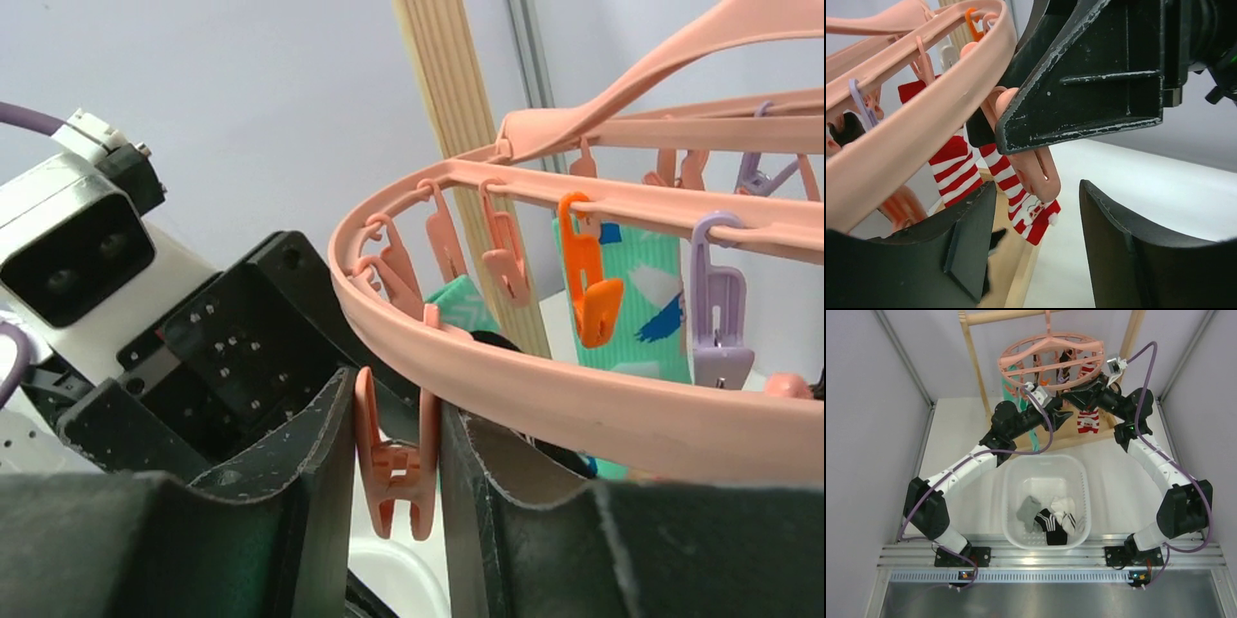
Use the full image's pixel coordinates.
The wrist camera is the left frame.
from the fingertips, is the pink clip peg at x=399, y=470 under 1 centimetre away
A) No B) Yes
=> A
